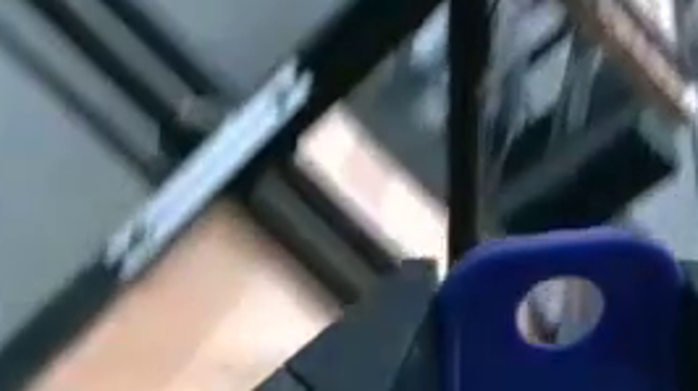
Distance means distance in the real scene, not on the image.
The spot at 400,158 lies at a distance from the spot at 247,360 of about 287mm.
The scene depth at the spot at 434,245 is 711mm.
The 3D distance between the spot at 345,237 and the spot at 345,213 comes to 23mm.
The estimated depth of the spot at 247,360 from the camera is 527mm.
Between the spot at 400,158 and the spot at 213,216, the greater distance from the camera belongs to the spot at 400,158.
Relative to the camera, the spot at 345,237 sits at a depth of 633mm.
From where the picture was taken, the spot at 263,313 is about 557mm away.
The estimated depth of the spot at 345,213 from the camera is 649mm.
